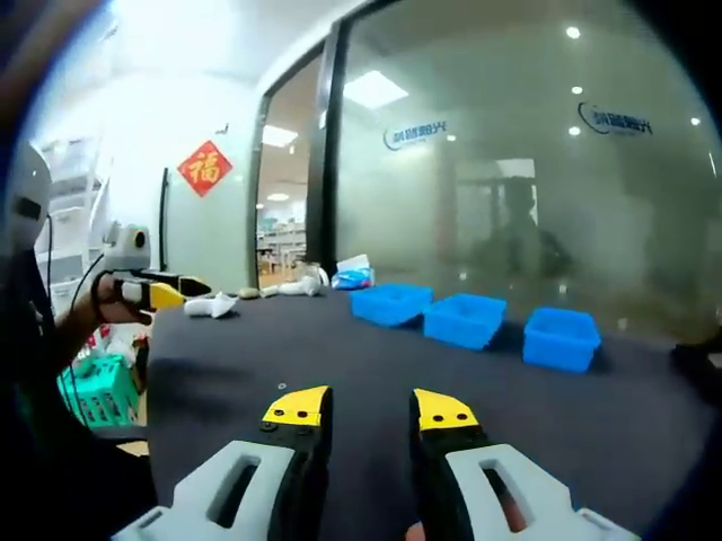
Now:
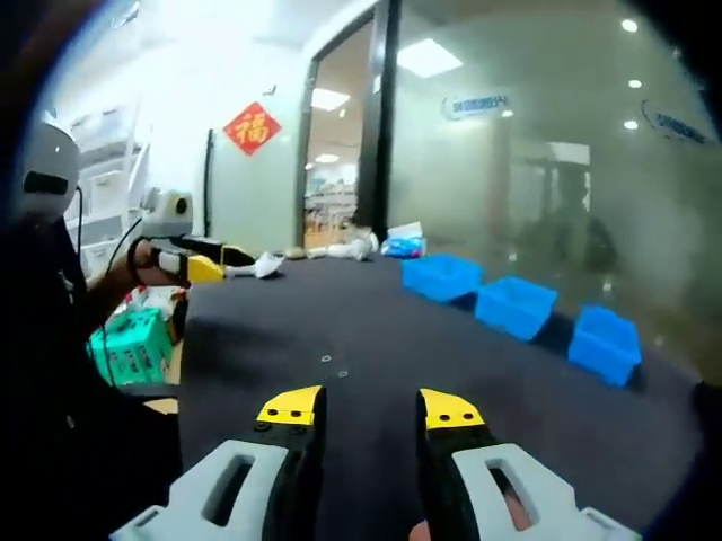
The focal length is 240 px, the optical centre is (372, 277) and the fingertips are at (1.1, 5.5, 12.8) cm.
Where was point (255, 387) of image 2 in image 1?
[223, 420]
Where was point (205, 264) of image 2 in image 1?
[167, 290]
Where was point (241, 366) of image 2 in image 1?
[207, 402]
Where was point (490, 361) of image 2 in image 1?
[443, 373]
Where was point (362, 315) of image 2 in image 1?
[315, 345]
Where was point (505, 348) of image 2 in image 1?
[459, 360]
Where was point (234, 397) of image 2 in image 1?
[203, 431]
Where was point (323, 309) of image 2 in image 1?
[278, 343]
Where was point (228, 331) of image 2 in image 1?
[190, 369]
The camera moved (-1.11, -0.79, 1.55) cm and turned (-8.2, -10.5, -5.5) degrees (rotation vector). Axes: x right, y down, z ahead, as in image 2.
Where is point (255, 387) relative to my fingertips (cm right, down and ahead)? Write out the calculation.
Match in image 1: (223, 420)
Lens distortion: too large to triangulate
Depth by eye ≈ 19.4 cm
Right of the camera ≈ -11.3 cm
Down from the camera ≈ 10.6 cm
Offset = (right, down, depth) − fingertips = (-11.3, 10.6, 19.4) − (1.1, 5.5, 12.8) = (-12.4, 5.1, 6.6) cm
Is that point where the fingertips would close? no
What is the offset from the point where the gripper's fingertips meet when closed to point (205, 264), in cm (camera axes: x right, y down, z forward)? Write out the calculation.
Match in image 1: (167, 290)
Lens distortion: too large to triangulate
Depth by eye ≈ 20.3 cm
Right of the camera ≈ -17.2 cm
Down from the camera ≈ -1.4 cm
Offset = (right, down, depth) − fingertips = (-17.2, -1.4, 20.3) − (1.1, 5.5, 12.8) = (-18.3, -6.9, 7.5) cm
Is that point where the fingertips would close? no
